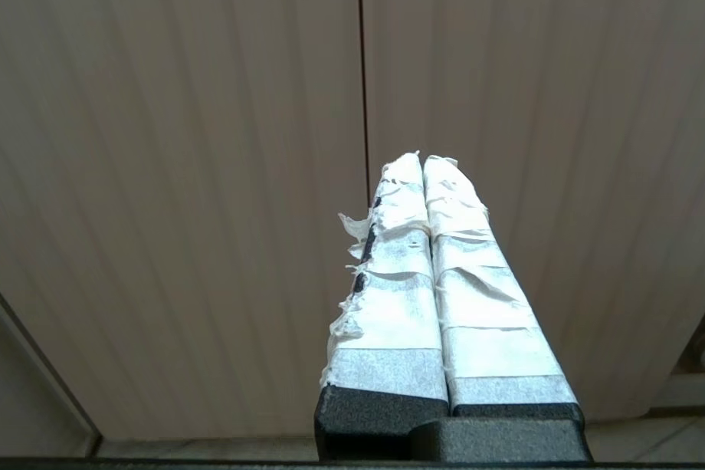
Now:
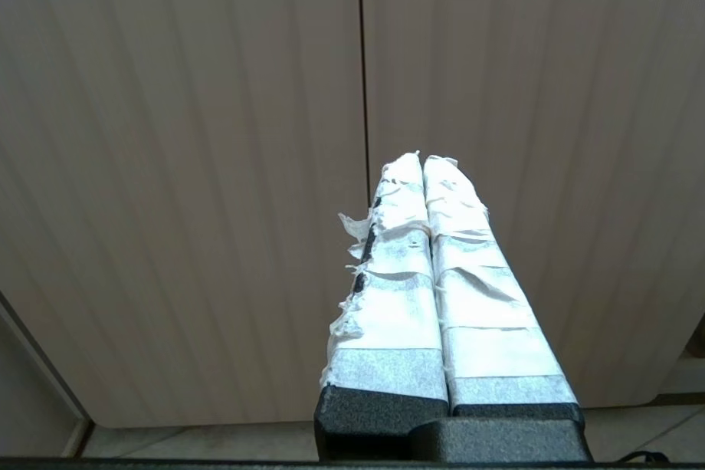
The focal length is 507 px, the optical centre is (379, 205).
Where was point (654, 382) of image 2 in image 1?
[646, 396]
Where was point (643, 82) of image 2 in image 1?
[633, 117]
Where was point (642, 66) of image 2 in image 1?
[632, 102]
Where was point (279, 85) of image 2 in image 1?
[286, 119]
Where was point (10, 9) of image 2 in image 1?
[32, 50]
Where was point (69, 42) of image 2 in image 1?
[87, 80]
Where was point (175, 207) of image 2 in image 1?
[184, 231]
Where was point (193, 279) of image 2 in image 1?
[200, 298]
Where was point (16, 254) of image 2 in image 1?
[30, 274]
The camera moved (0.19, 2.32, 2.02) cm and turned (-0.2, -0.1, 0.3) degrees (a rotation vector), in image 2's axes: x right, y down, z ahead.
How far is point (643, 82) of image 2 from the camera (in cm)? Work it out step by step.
Same point in image 1: (633, 117)
Lens distortion: small
Without the rotation = (633, 117) rotated by (0.2, 0.1, -0.3) degrees = (634, 114)
Shift in y = 114 - 82 = 32 px
Pixels from centre = 114 - 205 = -91 px
Depth = (focal length × move down - pixels from centre × move ahead) / shift = (507 × 2.32 - (-91) × 2.02) / 32 = (1176.24 - (-183.82)) / 32 = 1360.06 / 32 = 42.5 cm
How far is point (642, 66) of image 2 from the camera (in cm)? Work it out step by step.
Same point in image 1: (632, 102)
Lens distortion: small
Without the rotation = (632, 102) rotated by (0.2, 0.1, -0.3) degrees = (633, 99)
Shift in y = 99 - 66 = 33 px
Pixels from centre = 99 - 205 = -106 px
Depth = (focal length × move down - pixels from centre × move ahead) / shift = (507 × 2.32 - (-106) × 2.02) / 33 = (1176.24 - (-214.12)) / 33 = 1390.36 / 33 = 42.1 cm
